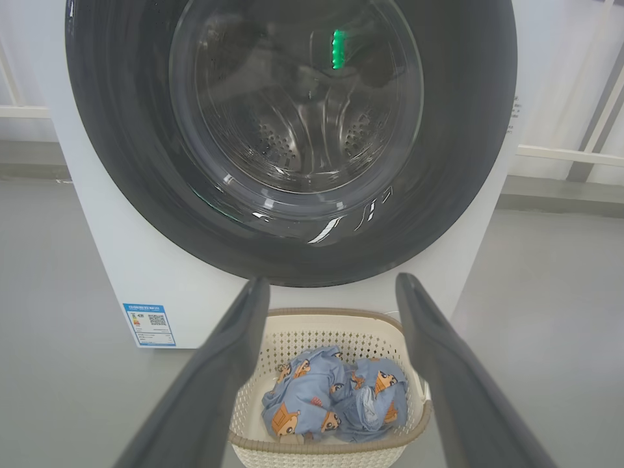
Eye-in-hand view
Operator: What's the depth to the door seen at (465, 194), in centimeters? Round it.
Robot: Around 40 cm
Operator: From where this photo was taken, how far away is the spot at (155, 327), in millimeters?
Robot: Around 592 mm
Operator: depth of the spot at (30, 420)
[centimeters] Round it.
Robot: Around 52 cm
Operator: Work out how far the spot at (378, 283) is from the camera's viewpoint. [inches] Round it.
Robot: Around 21 in
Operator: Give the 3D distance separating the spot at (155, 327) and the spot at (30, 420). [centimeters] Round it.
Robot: Around 23 cm
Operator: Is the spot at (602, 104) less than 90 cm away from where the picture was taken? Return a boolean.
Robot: False
